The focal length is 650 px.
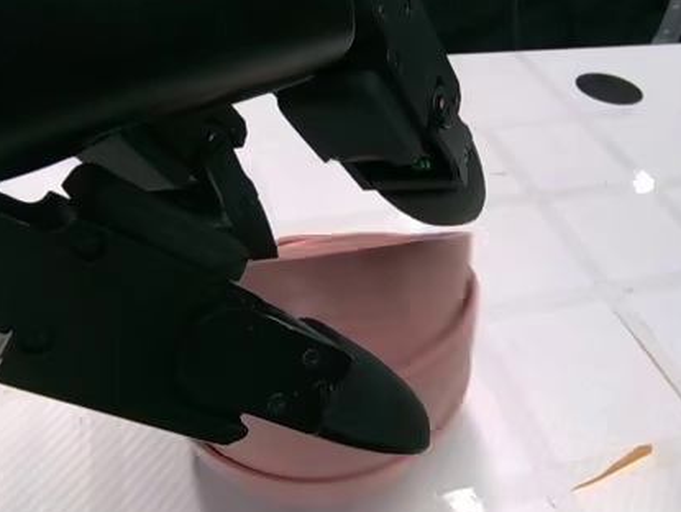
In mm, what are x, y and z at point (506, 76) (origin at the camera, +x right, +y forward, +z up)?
(144, 550, 156)

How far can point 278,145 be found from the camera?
0.446 metres

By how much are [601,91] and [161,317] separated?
21.14 inches

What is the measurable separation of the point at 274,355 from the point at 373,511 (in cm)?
17.5

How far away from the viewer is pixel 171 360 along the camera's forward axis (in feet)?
0.310

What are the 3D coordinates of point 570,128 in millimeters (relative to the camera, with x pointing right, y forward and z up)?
(178, 492, 99)

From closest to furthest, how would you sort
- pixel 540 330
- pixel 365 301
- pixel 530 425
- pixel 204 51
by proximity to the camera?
pixel 204 51 → pixel 365 301 → pixel 530 425 → pixel 540 330

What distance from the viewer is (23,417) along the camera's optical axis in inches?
10.97

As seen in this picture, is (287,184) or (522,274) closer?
(522,274)

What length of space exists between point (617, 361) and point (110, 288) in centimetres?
29.2

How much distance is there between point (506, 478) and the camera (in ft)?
0.890

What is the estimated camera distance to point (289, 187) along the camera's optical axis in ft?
1.350

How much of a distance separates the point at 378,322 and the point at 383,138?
0.269 feet

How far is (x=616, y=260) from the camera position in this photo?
1.248ft

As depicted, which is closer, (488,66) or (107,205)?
(107,205)

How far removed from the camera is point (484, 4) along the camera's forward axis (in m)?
0.811

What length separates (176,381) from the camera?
0.095 meters

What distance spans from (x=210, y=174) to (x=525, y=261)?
11.02 inches

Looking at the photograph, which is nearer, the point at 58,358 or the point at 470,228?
the point at 58,358

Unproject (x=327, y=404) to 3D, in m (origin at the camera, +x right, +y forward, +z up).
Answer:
(-0.002, 0.117, -0.026)

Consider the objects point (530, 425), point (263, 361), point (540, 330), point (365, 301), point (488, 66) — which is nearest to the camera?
point (263, 361)

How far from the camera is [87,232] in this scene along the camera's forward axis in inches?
3.37

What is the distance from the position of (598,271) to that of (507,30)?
22.47 inches
